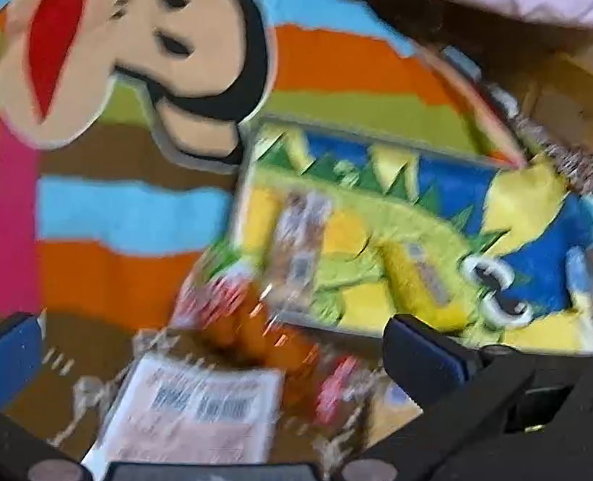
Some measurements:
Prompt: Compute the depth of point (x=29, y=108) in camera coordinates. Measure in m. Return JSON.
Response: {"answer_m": 0.409}

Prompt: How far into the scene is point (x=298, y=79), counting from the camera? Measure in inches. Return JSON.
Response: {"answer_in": 22.1}

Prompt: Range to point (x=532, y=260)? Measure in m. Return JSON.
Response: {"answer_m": 0.500}

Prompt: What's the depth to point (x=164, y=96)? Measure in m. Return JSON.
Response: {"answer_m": 0.482}

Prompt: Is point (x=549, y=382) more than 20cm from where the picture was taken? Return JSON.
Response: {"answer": false}

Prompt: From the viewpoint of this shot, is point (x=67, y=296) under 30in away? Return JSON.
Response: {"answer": true}

